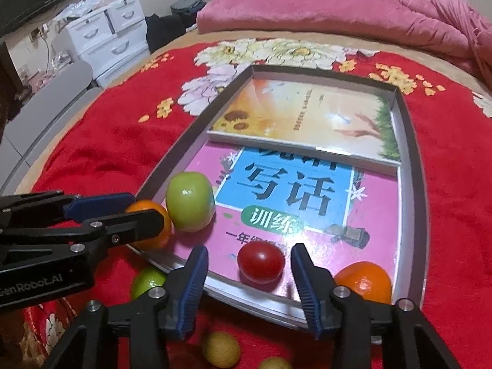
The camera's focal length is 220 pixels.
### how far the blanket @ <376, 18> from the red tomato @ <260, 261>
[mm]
670 mm

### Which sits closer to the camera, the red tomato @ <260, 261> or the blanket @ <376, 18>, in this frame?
The red tomato

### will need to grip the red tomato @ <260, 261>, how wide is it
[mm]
30 mm

